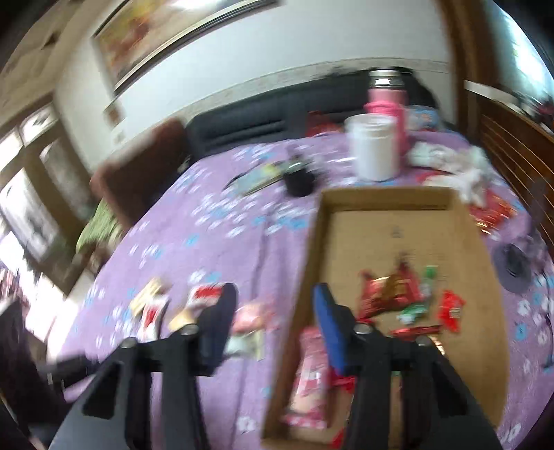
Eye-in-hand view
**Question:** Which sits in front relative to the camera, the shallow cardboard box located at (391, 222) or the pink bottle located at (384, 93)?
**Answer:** The shallow cardboard box

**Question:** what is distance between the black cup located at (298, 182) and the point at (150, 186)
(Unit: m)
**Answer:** About 1.396 meters

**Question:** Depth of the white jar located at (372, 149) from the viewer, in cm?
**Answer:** About 30.5 centimeters

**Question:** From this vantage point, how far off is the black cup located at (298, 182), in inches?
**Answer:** About 14.1 inches

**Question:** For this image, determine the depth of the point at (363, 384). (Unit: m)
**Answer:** About 0.048 meters

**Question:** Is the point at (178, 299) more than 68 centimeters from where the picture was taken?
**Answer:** No

